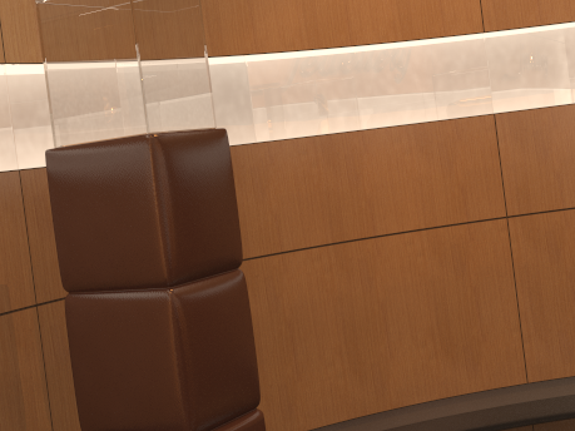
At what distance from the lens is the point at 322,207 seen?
17.2 feet

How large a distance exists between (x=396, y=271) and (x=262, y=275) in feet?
2.42

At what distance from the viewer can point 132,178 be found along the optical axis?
3.47 metres

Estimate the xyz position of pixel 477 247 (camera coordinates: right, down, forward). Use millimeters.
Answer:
(930, 155, 5581)

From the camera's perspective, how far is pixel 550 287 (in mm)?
5675

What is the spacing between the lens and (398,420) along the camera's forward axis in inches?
216

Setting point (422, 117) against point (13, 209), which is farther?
point (422, 117)

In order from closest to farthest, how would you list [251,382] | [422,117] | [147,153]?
1. [147,153]
2. [251,382]
3. [422,117]

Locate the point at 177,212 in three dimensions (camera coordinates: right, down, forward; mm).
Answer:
(-349, -10, 3499)

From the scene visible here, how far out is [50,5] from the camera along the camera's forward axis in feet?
11.9

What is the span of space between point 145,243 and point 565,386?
9.93 feet

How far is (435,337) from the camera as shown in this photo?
5513 mm

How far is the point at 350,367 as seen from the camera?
531cm

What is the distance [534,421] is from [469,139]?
1374 millimetres

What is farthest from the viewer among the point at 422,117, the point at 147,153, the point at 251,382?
the point at 422,117

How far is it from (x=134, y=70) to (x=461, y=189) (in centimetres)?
249

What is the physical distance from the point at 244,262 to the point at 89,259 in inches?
58.3

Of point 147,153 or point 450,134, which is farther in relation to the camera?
point 450,134

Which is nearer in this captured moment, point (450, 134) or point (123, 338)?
point (123, 338)

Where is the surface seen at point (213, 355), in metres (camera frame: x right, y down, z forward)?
(-0.24, 0.45, 3.60)

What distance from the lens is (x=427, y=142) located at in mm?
5494

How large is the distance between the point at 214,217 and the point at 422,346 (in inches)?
83.2

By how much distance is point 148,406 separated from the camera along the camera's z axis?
3538 mm
